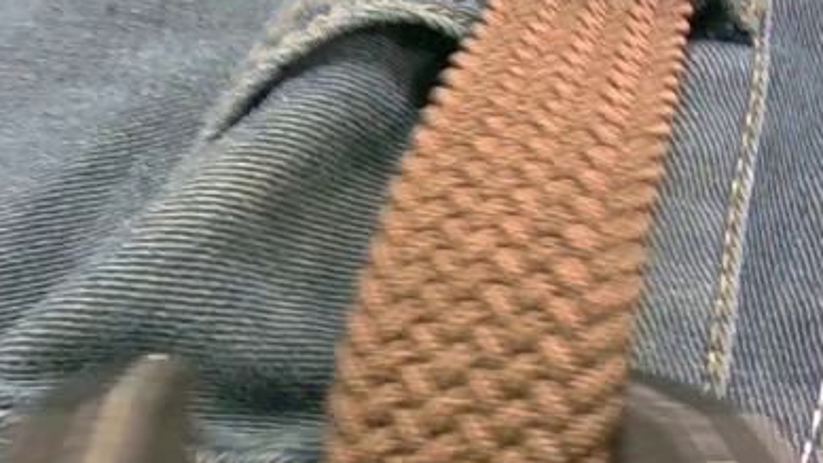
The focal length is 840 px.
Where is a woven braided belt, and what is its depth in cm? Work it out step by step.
Pixel: (487, 343)
Edges: (356, 299), (630, 340)
Size in the image = √((630 − 356)² + (340 − 299)²) = 277 px
Actual size ≈ 2.9 cm
Depth = focal length × actual size / size in the image = 840 × 2.9 / 277 = 8.8 cm
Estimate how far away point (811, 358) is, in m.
0.107
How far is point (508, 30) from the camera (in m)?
0.107
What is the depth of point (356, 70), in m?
0.110
